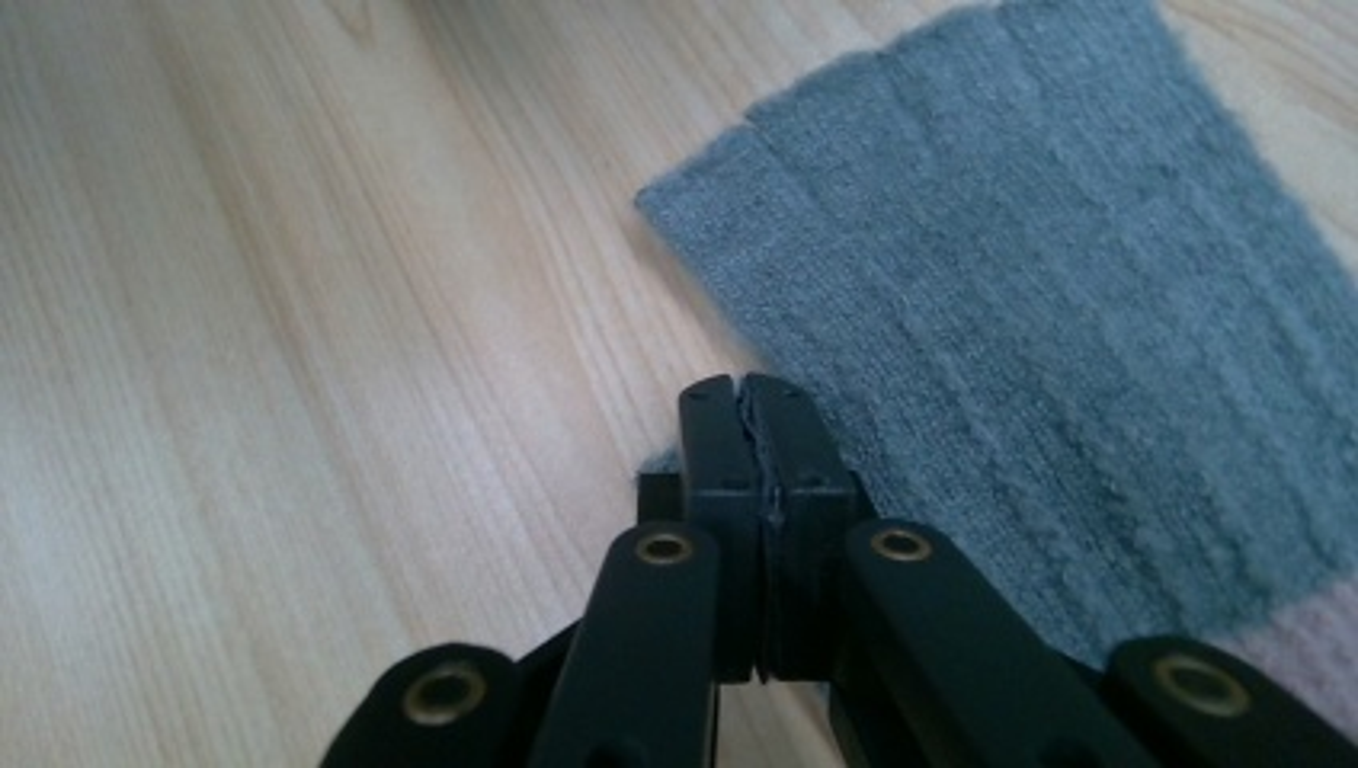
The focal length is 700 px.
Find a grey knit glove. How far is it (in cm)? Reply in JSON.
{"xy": [1039, 321], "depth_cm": 11.3}
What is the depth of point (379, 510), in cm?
12.3
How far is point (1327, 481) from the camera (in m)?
0.104
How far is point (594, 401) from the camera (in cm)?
12.2
